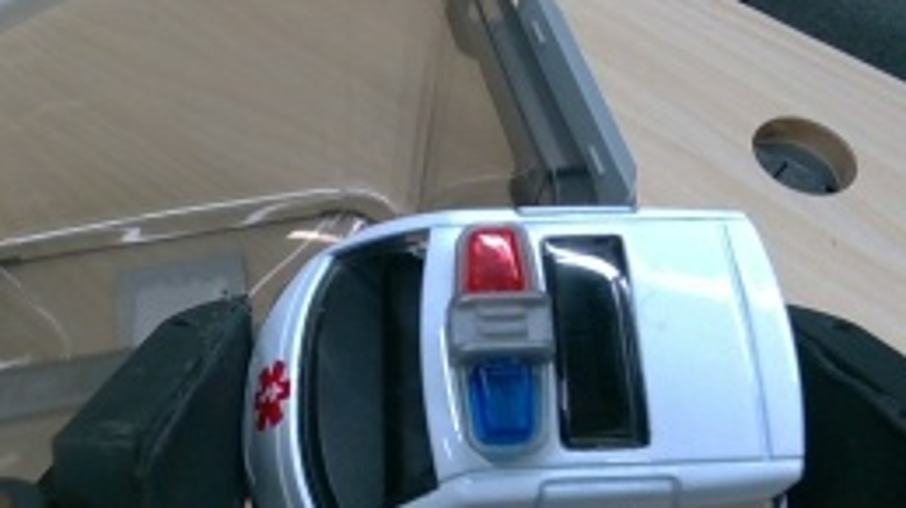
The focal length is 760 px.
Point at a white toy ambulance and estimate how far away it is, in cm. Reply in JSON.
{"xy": [522, 418], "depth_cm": 7.1}
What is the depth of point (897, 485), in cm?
7.0
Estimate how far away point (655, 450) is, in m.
0.072
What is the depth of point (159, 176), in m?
0.320
